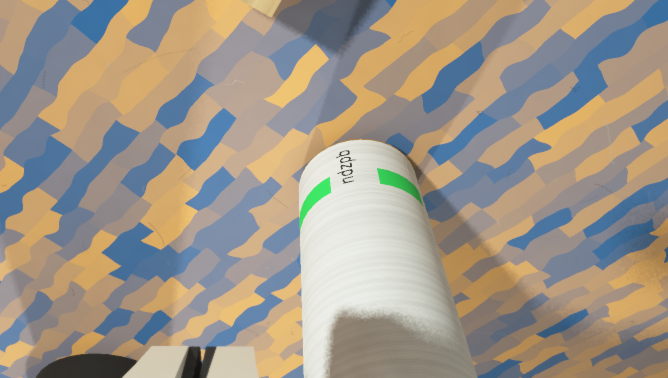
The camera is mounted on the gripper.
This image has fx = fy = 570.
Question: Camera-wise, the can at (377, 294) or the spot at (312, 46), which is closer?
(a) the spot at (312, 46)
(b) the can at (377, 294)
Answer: b

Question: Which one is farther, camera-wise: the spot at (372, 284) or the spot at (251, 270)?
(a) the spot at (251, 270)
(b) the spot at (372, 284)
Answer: a

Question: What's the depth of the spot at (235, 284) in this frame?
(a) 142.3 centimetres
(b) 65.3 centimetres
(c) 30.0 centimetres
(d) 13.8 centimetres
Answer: c

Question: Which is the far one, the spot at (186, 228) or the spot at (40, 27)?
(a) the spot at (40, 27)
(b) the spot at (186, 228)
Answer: b

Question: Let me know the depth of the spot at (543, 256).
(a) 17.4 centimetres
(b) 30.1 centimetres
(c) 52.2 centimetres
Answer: b

